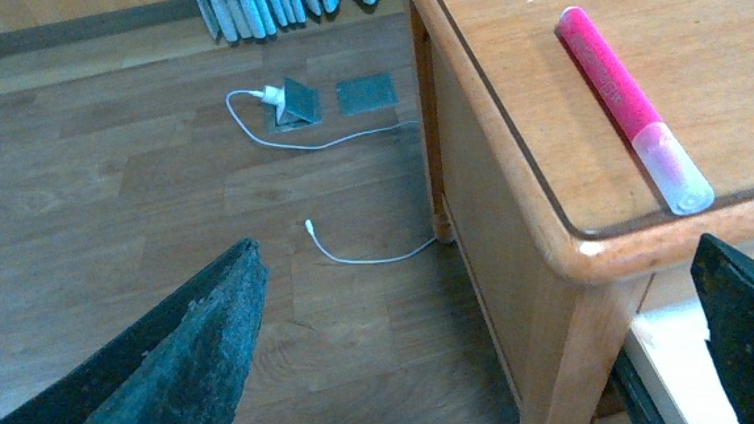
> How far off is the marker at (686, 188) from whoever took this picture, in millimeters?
192 millimeters
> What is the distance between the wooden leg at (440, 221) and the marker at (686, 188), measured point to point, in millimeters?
606 millimeters
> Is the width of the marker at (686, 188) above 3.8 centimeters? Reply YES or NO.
NO
